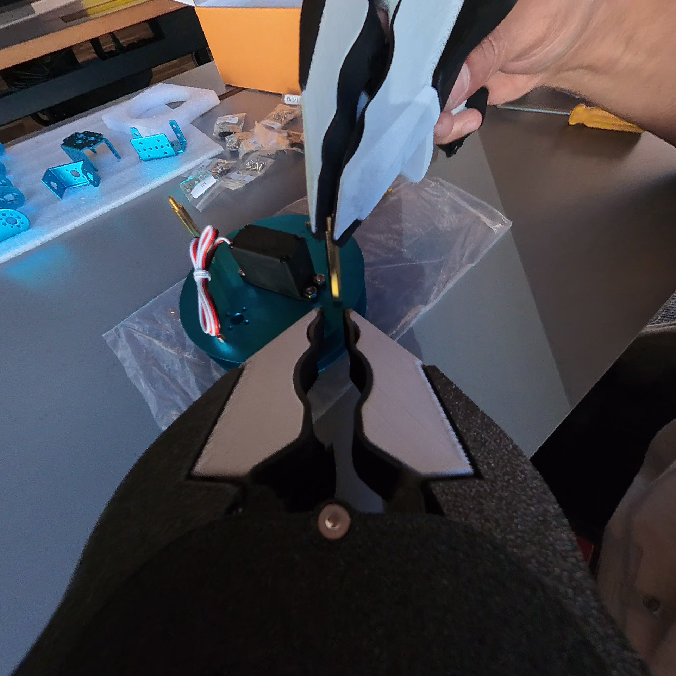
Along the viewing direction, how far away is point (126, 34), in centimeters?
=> Looks like 92.4 centimeters.
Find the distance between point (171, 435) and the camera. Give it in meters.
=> Looks like 0.072 meters.
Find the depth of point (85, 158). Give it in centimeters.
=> 33.9 centimeters.
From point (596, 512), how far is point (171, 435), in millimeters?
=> Approximately 329 millimeters.
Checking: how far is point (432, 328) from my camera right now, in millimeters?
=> 199 millimeters, roughly.
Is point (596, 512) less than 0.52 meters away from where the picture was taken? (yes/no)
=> yes
